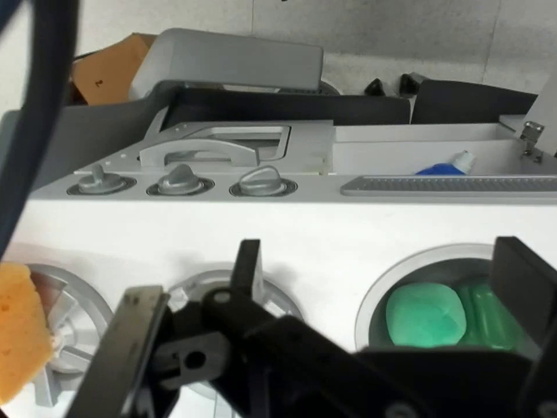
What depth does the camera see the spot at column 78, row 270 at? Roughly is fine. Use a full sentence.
The spot at column 78, row 270 lies at roughly 37 centimetres from the camera.

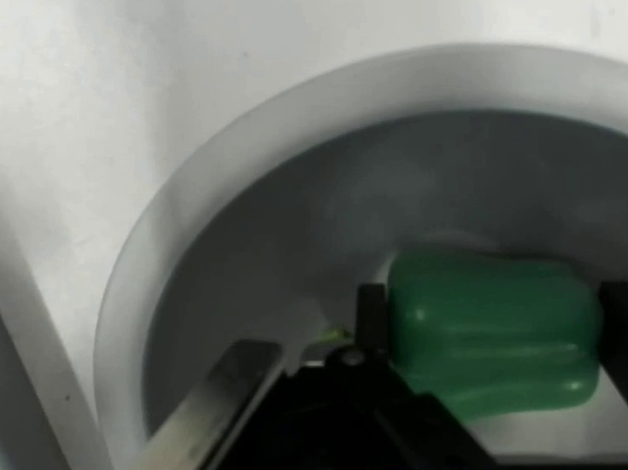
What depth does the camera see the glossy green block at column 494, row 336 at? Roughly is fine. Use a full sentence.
The glossy green block at column 494, row 336 lies at roughly 12 centimetres from the camera.

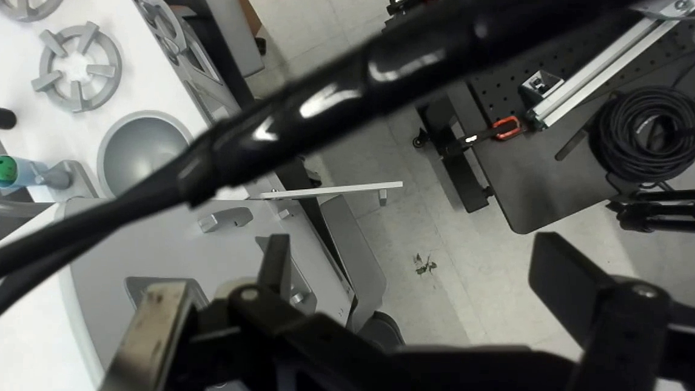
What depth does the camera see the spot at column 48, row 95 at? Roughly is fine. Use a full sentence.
The spot at column 48, row 95 lies at roughly 67 centimetres from the camera.

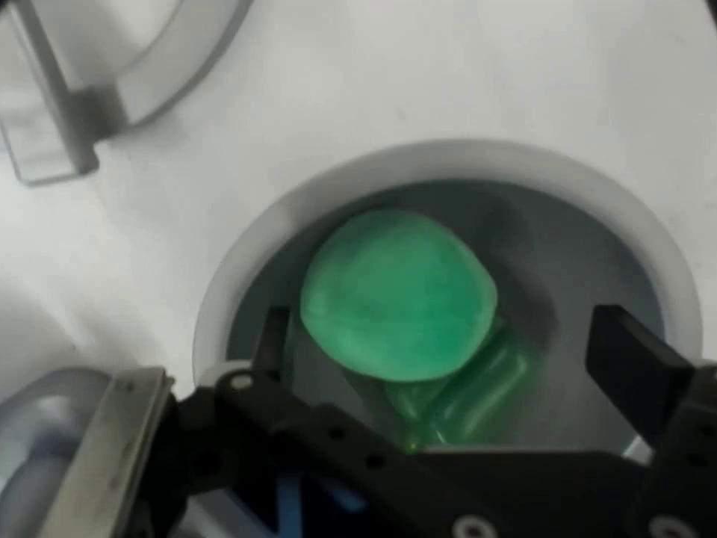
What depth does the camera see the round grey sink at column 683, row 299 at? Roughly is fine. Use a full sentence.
The round grey sink at column 683, row 299 lies at roughly 17 centimetres from the camera.

